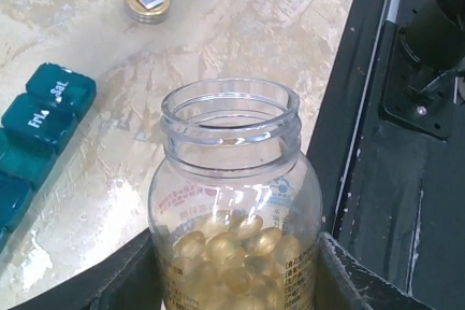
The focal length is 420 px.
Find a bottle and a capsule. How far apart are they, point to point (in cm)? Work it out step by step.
Bottle: pixel (235, 198), depth ≈ 10.3 cm
Capsule: pixel (263, 242), depth ≈ 10.7 cm
Gap across the image ≈ 1.3 cm
Depth gap = 10.7 - 10.3 = 0.4 cm
Straight-line distance = √(gap across the image² + depth gap²) = √(1.3² + 0.4²) = 1.4 cm
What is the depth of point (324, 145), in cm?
35.3
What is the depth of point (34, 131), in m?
0.264
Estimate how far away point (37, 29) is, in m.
0.325
